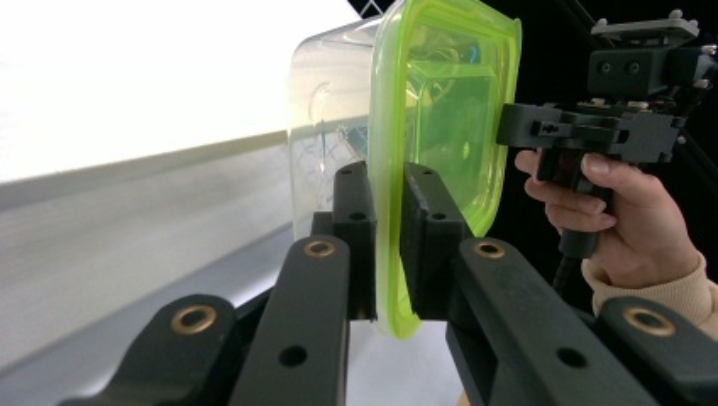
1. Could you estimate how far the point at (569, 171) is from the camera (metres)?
0.268 metres
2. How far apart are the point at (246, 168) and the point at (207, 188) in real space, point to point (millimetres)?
61 millimetres
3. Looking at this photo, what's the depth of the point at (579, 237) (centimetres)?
28.2 centimetres
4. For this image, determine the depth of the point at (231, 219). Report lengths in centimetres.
37.5 centimetres
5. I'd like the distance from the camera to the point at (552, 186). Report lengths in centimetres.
27.8 centimetres
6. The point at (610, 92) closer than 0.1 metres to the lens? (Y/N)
N
